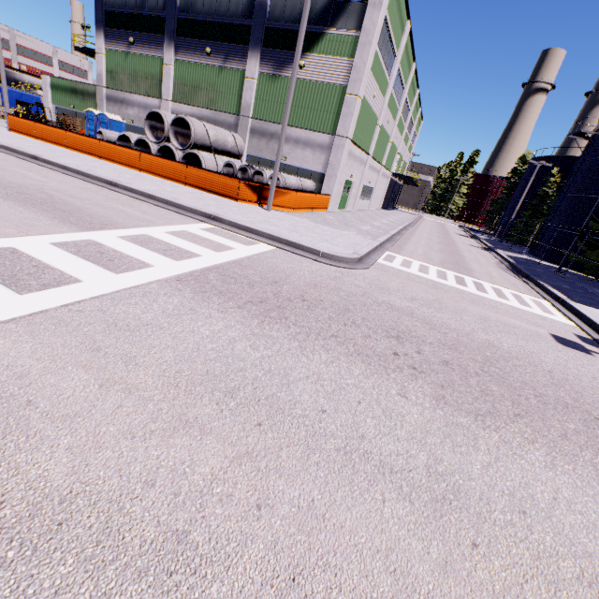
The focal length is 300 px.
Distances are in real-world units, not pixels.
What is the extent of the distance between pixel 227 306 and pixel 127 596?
12.5 feet

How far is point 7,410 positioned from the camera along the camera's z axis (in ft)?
8.26

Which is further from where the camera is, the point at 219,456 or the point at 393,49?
the point at 393,49

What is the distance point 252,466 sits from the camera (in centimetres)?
257

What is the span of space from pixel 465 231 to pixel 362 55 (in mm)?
32731

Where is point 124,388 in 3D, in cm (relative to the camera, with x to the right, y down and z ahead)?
(-176, 90, 301)

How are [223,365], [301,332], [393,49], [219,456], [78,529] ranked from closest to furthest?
[78,529], [219,456], [223,365], [301,332], [393,49]

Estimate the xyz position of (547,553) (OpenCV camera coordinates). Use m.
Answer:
(2.05, 2.10, 2.48)

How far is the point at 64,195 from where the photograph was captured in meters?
9.43

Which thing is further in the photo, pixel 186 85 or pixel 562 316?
pixel 186 85

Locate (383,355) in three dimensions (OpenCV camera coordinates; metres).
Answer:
(1.36, 0.90, 4.87)

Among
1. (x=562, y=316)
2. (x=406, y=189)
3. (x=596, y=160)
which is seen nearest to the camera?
(x=562, y=316)

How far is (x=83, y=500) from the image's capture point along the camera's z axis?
80.9 inches

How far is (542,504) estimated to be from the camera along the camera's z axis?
9.54 feet

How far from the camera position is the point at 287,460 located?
271 cm

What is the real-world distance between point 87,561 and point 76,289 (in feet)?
12.6

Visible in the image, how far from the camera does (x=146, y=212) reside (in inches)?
386

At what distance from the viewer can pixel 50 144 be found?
751 inches

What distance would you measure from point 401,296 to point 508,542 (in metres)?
6.01

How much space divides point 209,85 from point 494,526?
29.8 metres

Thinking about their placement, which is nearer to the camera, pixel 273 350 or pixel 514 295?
pixel 273 350

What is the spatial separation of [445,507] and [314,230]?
11163 millimetres

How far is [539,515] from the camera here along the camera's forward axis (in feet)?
9.17
